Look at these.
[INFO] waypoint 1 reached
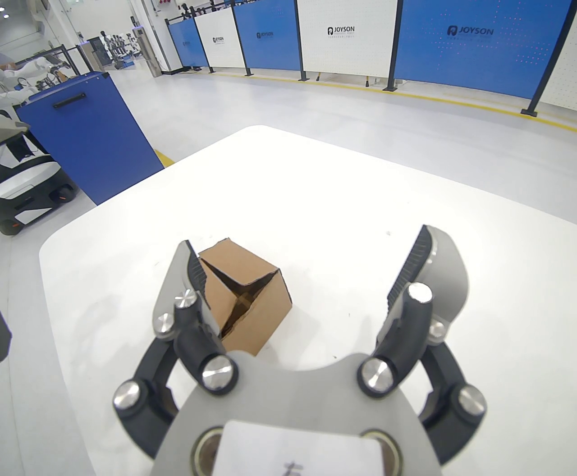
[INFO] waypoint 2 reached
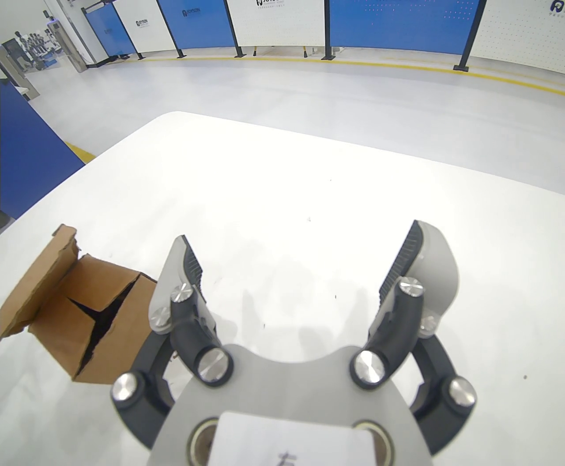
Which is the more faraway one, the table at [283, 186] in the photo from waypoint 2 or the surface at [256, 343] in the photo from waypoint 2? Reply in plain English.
Of the table at [283, 186] in the photo from waypoint 2 and the surface at [256, 343] in the photo from waypoint 2, the one with the larger depth is the table at [283, 186] in the photo from waypoint 2.
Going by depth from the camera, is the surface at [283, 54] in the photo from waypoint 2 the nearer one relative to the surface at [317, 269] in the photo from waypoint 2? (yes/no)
no
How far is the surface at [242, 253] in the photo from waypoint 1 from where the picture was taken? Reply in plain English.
The camera is separated from the surface at [242, 253] in the photo from waypoint 1 by 0.211 metres.
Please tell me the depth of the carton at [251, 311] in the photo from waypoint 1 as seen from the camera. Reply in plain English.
Relative to the camera, the carton at [251, 311] in the photo from waypoint 1 sits at a depth of 0.179 metres.
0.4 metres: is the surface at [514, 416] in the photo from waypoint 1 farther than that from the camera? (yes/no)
no
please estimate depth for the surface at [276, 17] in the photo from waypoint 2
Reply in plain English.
Measured from the camera, the surface at [276, 17] in the photo from waypoint 2 is 2.667 metres away.
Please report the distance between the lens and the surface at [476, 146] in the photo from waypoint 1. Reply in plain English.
The range from the camera to the surface at [476, 146] in the photo from waypoint 1 is 1.722 metres.
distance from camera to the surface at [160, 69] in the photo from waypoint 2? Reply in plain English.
The image puts the surface at [160, 69] in the photo from waypoint 2 at a depth of 3.506 metres.
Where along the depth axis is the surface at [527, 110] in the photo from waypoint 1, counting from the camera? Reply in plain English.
Relative to the camera, the surface at [527, 110] in the photo from waypoint 1 sits at a depth of 1.970 metres.
